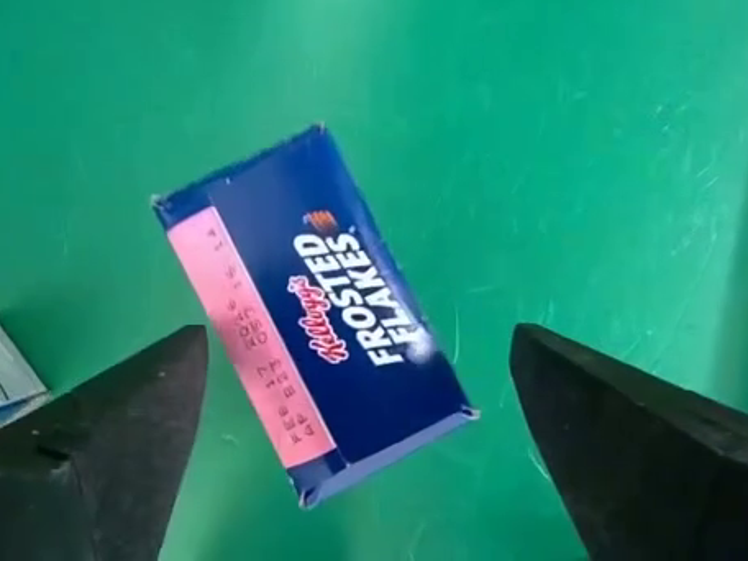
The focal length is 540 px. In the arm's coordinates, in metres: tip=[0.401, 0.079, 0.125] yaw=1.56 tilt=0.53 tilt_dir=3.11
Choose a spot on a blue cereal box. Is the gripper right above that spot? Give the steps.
Blue cereal box: at (317, 315)
Spot straight below the gripper: (375, 357)
Error right in the picture ≈ -0.011 m
Error up in the picture ≈ 0.007 m
Picture right, in the arm's axes = (cos(yaw), sin(yaw)) = (cos(1.56), sin(1.56)) = (0.011, 1.000)
Picture up, in the arm's axes = (-sin(yaw), cos(yaw)) = (-1.000, 0.011)
Move = error right · picture right + error up · picture up = -0.011 · (0.011, 1.000) + 0.007 · (-1.000, 0.011) = (-0.007, -0.011) m
Goal = tip + move = (0.401, 0.079) + (-0.007, -0.011) = (0.394, 0.068) m
Length of the move = √((-0.007)² + (-0.011)²) = 0.013 m
Lined up (within 0.02 m)? 0.013 < 0.02, so yes
